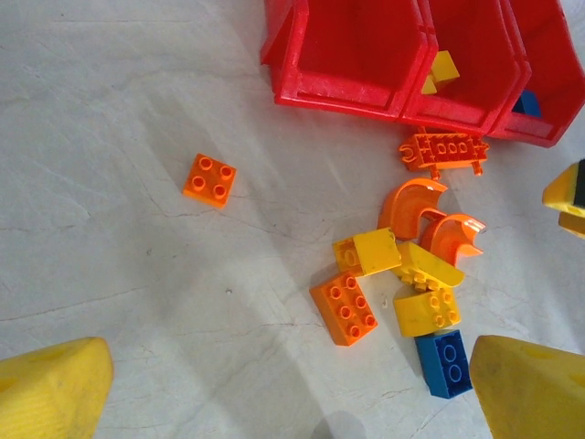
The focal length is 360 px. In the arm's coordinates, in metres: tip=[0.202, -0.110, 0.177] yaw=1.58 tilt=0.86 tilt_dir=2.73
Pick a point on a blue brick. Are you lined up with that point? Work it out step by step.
Blue brick: at (446, 363)
Where the gripper would land if lowered vertically: (182, 345)
Offset right in the picture ≈ 0.211 m
Offset up in the picture ≈ -0.018 m
Picture right, in the arm's axes = (cos(yaw), sin(yaw)) = (cos(1.58), sin(1.58)) = (-0.009, 1.000)
Picture up, in the arm's axes = (-sin(yaw), cos(yaw)) = (-1.000, -0.009)
Move = offset right × picture right + offset up × picture up = 0.211 × (-0.009, 1.000) + (-0.018) × (-1.000, -0.009) = (0.016, 0.211) m
Goal = tip + move = (0.202, -0.110) + (0.016, 0.211) = (0.218, 0.101) m
Distance to move = √(0.016² + 0.211²) = 0.212 m
Lined up (within 0.02 m)? 0.212 ≥ 0.02, so no
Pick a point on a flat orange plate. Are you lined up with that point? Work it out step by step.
Flat orange plate: at (442, 151)
Where the gripper would land if lowered vertically: (182, 345)
Offset right in the picture ≈ 0.233 m
Offset up in the picture ≈ 0.178 m
Picture right, in the arm's axes = (cos(yaw), sin(yaw)) = (cos(1.58), sin(1.58)) = (-0.009, 1.000)
Picture up, in the arm's axes = (-sin(yaw), cos(yaw)) = (-1.000, -0.009)
Move = offset right × picture right + offset up × picture up = 0.233 × (-0.009, 1.000) + 0.178 × (-1.000, -0.009) = (-0.180, 0.231) m
Goal = tip + move = (0.202, -0.110) + (-0.180, 0.231) = (0.022, 0.121) m
Distance to move = √((-0.180)² + 0.231²) = 0.293 m
Lined up (within 0.02 m)? 0.293 ≥ 0.02, so no
